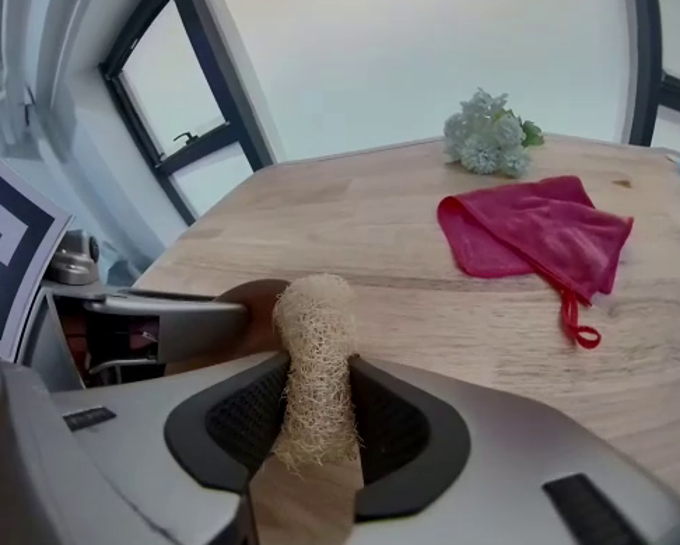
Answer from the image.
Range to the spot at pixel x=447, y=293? roughly 6.2 inches
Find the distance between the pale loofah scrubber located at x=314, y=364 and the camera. roughly 4.1 inches
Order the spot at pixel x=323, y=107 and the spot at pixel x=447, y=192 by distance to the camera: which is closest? the spot at pixel x=447, y=192
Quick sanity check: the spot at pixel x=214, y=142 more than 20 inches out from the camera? yes
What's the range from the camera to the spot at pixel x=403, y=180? roughly 11.6 inches
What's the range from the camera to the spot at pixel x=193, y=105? roughly 28.3 inches
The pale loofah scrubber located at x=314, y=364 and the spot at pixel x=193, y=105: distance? roughly 50.5 inches
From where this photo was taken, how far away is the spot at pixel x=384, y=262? roughly 7.7 inches
